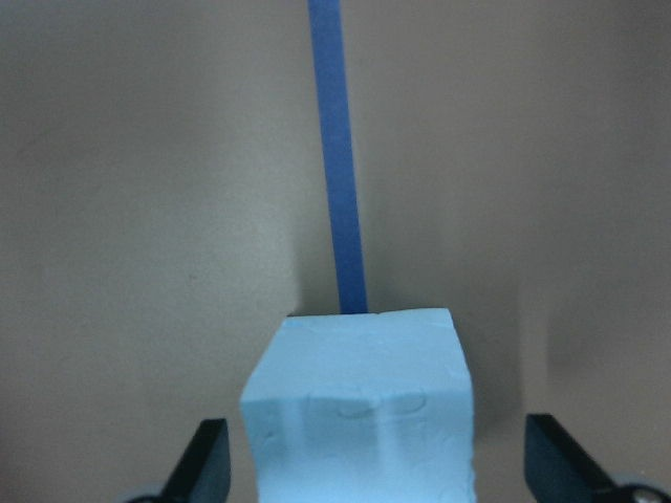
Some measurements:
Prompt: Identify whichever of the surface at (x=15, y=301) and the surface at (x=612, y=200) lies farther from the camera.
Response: The surface at (x=15, y=301)

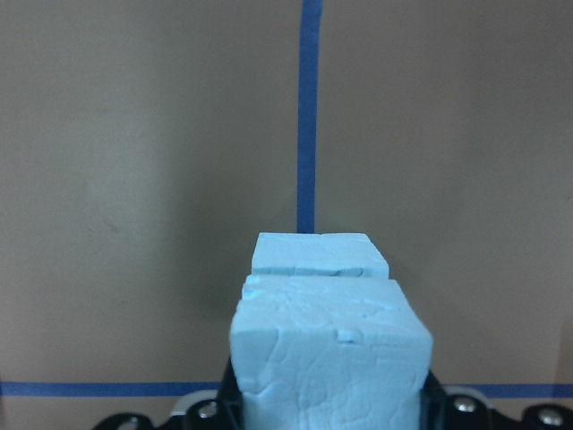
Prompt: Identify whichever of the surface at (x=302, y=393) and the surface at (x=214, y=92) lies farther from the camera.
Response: The surface at (x=214, y=92)

